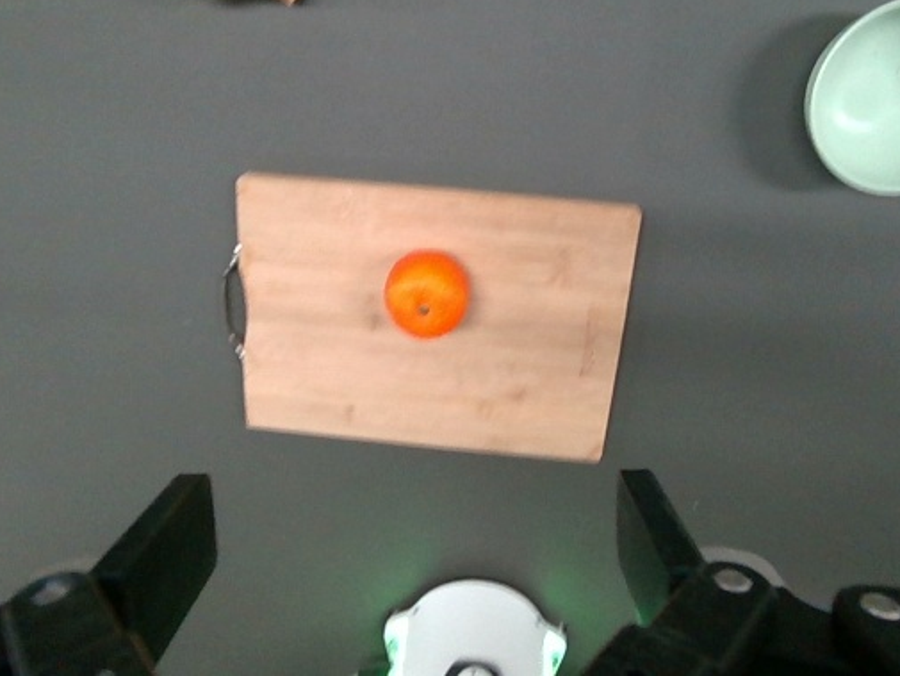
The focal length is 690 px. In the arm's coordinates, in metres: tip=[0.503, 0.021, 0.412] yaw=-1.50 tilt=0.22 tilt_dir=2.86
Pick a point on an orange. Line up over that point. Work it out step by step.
Orange: pixel (426, 284)
Spot straight below the gripper: (488, 180)
Error right in the image ≈ -0.045 m
Error up in the image ≈ -0.068 m
Image right, in the arm's axes = (cos(yaw), sin(yaw)) = (cos(-1.50), sin(-1.50)) = (0.071, -0.997)
Image up, in the arm's axes = (-sin(yaw), cos(yaw)) = (0.997, 0.071)
Move = error right · image right + error up · image up = -0.045 · (0.071, -0.997) + (-0.068) · (0.997, 0.071) = (-0.071, 0.040) m
Target = tip + move = (0.503, 0.021) + (-0.071, 0.040) = (0.432, 0.061) m
Length of the move = √((-0.071)² + 0.040²) = 0.081 m
Lined up before moving (within 0.02 m)? 0.081 ≥ 0.02, so no
